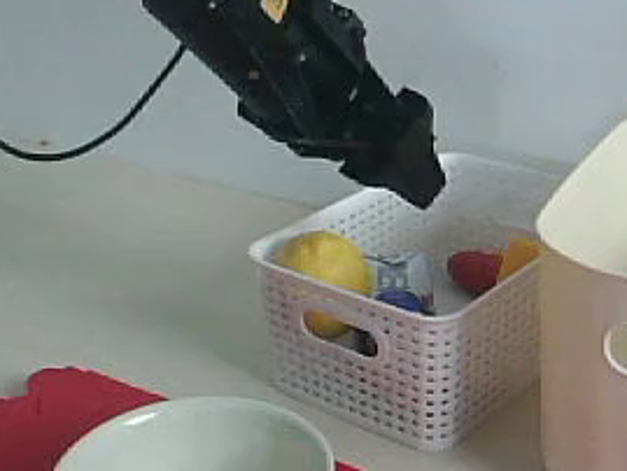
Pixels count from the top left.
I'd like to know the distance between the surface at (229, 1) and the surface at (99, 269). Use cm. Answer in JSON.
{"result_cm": 38.4}

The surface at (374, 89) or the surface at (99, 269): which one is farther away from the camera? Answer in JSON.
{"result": "surface at (99, 269)"}

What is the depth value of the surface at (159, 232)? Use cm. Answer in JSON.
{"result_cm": 92.6}

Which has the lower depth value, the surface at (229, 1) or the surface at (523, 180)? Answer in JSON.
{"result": "surface at (229, 1)"}

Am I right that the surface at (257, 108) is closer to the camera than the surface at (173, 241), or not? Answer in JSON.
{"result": true}

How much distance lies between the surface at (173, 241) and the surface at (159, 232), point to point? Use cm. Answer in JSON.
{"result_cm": 2.5}

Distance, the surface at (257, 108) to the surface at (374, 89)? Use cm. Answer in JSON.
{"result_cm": 6.5}

